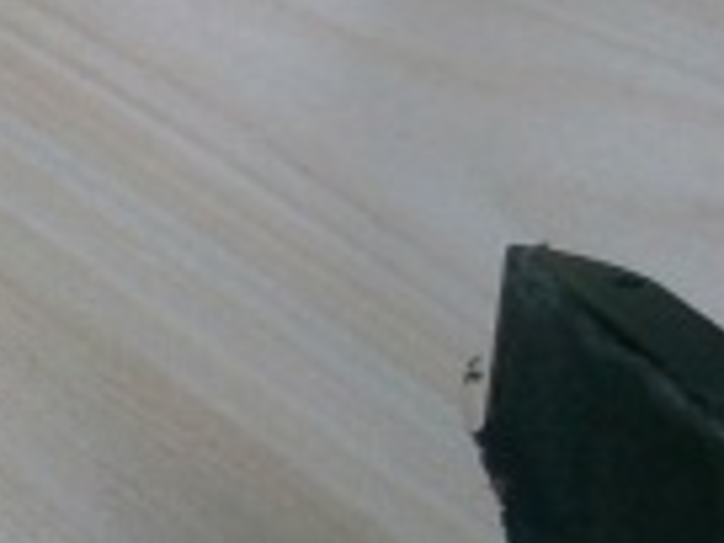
(1) Which one's further back, the spot at <7, 87> or the spot at <369, 471>?
Solution: the spot at <7, 87>
(2) i need the depth for the spot at <50, 125>
Solution: about 7.6 inches
(3) I want to know how far the spot at <55, 274> is from the camera.
Solution: about 7.1 inches
(4) Find the real distance, not the image one, between the spot at <300, 226> and the spot at <369, 471>.
Solution: about 1.6 inches
(5) Which sits in front relative to the camera, the spot at <332, 375> or the spot at <316, 2>?
Solution: the spot at <332, 375>
(6) What's the spatial distance between the spot at <316, 2> and the spot at <55, 274>?
Solution: about 2.5 inches
